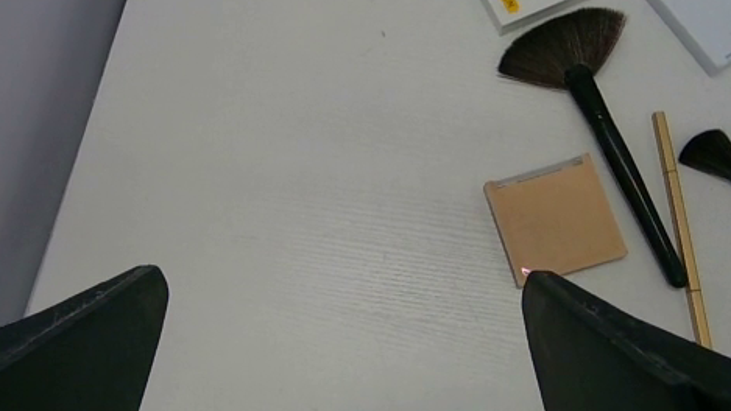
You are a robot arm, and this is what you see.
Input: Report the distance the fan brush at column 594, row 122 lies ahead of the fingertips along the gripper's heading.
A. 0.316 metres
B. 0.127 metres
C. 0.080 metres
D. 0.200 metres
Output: D
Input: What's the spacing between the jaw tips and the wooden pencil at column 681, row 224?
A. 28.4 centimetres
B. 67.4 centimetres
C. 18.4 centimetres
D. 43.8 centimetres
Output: A
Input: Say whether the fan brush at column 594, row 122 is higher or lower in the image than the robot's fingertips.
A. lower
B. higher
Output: B
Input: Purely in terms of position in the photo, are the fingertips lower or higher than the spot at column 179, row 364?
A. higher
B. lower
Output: A
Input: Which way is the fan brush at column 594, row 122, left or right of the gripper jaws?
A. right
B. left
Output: A
